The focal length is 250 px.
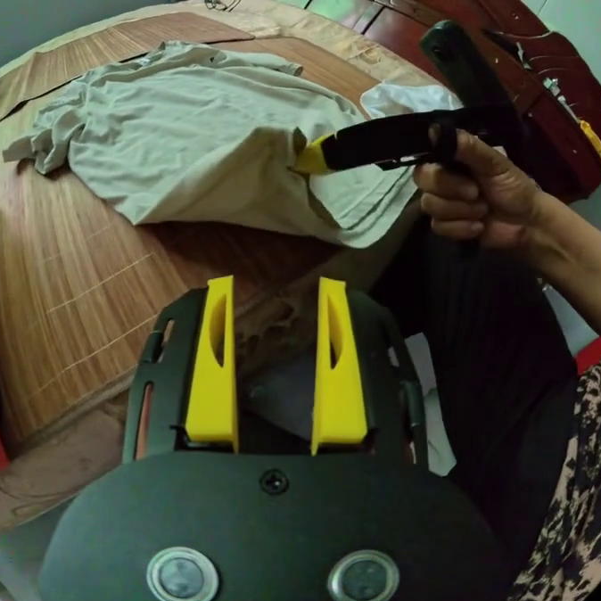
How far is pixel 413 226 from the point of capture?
41.3 cm

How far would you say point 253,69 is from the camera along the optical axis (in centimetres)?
39.1

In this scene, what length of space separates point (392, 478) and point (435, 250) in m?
0.407

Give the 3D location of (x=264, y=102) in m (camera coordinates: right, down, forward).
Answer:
(-0.060, -0.371, 0.380)

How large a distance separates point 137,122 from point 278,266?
1.182 feet

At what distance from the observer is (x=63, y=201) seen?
0.223m

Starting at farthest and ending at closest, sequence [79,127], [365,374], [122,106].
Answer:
[122,106], [79,127], [365,374]

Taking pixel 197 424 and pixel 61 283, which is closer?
pixel 197 424

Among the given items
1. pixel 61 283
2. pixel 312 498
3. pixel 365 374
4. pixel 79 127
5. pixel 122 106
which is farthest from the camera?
pixel 122 106

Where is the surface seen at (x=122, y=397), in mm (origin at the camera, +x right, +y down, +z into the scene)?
(-165, 95, 189)

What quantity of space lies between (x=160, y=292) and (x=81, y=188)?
21.3cm

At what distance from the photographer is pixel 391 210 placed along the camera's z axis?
0.330 meters

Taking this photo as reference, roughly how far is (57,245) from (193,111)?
31.5 centimetres

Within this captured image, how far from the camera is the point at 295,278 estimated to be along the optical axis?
27.1 centimetres

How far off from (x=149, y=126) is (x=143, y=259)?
0.862 feet

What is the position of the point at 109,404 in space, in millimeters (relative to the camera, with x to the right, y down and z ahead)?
(-176, 102, 181)

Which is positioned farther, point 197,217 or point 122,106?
point 122,106

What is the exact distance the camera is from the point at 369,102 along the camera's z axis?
455 mm

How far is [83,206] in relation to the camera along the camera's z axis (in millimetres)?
230

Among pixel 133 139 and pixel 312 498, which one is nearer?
pixel 312 498

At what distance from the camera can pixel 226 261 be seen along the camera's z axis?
256 mm

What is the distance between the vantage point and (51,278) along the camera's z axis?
190mm

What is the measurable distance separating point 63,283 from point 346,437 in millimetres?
305
